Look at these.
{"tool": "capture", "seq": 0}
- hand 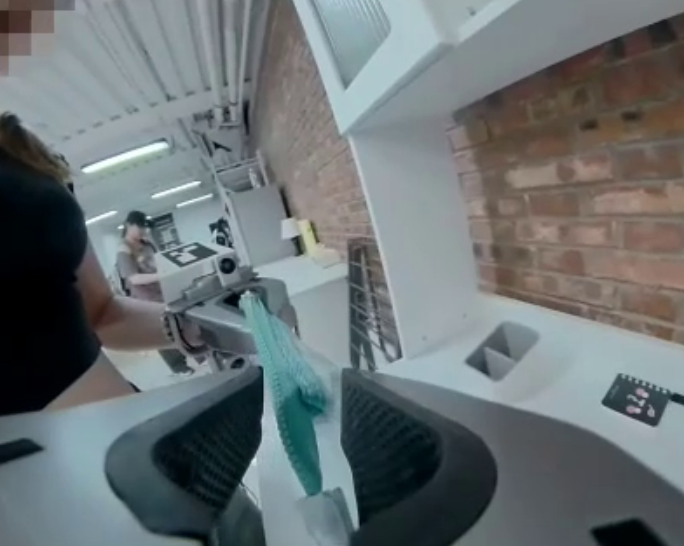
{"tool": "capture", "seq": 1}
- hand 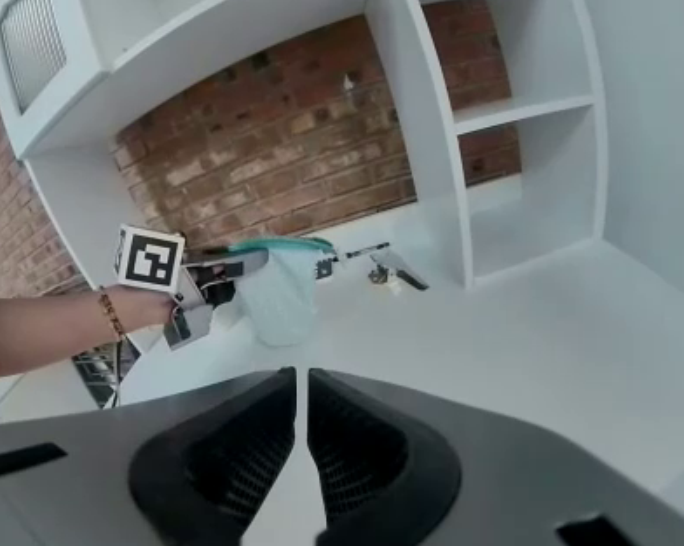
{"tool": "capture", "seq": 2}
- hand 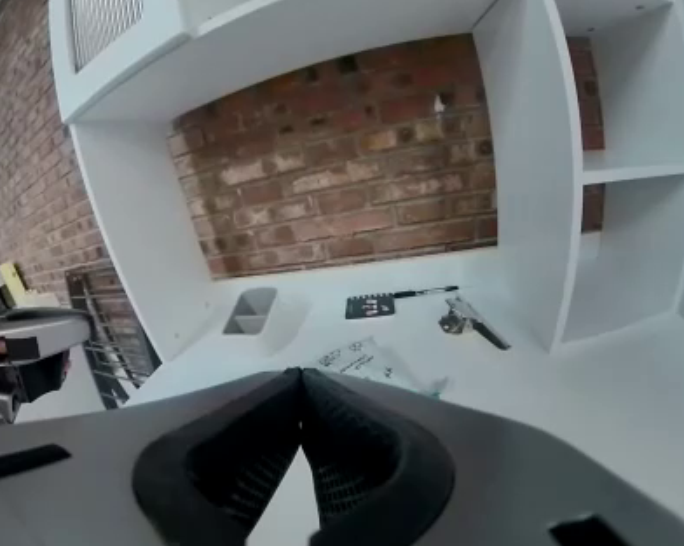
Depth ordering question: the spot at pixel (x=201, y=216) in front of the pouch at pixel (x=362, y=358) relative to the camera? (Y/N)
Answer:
N
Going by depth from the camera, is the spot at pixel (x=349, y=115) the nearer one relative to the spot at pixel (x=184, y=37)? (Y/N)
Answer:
N
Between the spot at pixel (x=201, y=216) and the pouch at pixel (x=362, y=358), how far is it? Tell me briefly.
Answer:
It's about 0.56 m.
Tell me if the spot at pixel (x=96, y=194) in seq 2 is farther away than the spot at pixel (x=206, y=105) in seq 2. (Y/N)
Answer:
N
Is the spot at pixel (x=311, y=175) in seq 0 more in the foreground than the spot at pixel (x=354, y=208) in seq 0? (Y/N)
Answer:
N
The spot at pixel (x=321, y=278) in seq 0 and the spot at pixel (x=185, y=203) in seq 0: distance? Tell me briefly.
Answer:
About 3.09 m apart.
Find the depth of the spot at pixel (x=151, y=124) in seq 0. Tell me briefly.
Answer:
Estimated at 2.35 m.
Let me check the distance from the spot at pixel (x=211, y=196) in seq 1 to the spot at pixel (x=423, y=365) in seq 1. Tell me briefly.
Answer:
roughly 0.64 m
